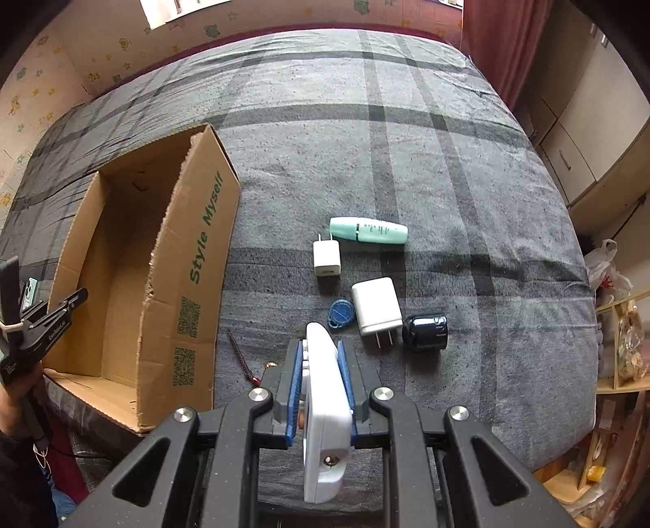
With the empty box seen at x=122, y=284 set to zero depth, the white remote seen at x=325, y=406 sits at -8.6 inches.
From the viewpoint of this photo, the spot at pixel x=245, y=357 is 9.9 inches away.
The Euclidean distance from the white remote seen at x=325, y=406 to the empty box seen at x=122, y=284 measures 14.5 inches.
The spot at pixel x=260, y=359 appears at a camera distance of 9.9 inches.
